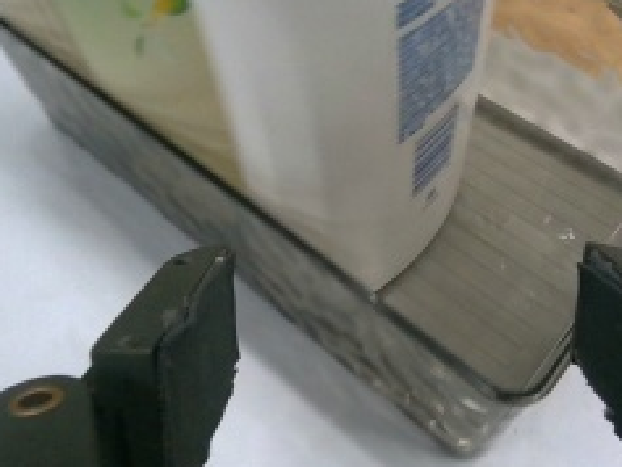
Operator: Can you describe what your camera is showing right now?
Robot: A container with a printed label stands in a grey, see-through tray on a pale surface. My dark gripper fingers are at the left and right edges of the view, on either side of the tray's near corner.
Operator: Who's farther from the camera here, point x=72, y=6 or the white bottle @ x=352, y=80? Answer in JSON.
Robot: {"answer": "point x=72, y=6"}
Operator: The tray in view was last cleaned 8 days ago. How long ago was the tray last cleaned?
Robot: It was last cleaned 8 days ago.
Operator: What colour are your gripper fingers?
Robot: They are black.
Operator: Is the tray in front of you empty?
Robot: No, there is a container standing in it.
